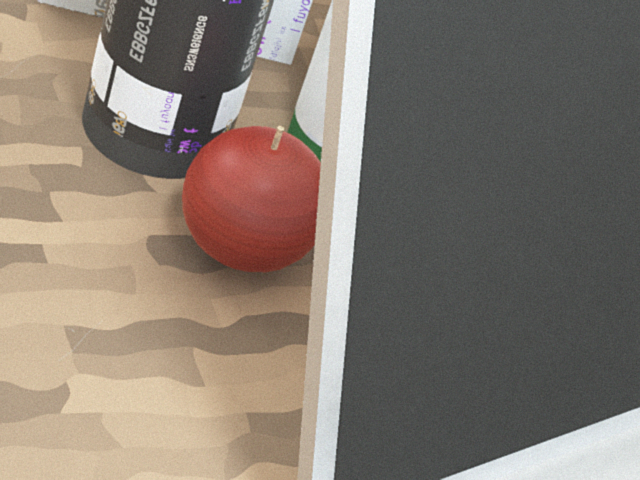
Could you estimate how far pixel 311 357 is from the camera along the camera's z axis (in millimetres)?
484

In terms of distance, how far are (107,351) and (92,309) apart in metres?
0.021

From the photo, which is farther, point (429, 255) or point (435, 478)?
point (435, 478)

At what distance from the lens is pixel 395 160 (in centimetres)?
46.5

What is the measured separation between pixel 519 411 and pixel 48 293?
0.600ft

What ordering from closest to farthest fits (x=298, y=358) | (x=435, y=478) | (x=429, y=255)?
(x=429, y=255) < (x=435, y=478) < (x=298, y=358)

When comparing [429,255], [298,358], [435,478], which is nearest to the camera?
[429,255]

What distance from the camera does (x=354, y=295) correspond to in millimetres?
476

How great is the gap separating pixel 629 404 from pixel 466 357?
10.0 cm

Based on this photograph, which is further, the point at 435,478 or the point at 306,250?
the point at 306,250

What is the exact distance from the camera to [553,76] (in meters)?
0.492

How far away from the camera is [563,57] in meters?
0.491

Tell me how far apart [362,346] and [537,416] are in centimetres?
10.0

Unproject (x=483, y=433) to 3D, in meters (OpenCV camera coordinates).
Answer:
(0.058, 0.069, 0.541)

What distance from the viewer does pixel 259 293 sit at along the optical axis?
2.002ft

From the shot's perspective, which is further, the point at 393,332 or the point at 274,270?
the point at 274,270

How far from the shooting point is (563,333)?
1.793 feet

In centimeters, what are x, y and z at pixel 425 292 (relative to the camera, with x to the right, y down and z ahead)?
(3.4, 1.7, 49.5)

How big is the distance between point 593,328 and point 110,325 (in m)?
0.181

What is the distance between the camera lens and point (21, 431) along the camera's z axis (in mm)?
527

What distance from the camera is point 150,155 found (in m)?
0.635

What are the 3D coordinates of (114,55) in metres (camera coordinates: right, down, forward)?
(-0.083, -0.075, 0.616)

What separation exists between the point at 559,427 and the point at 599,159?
0.108 metres
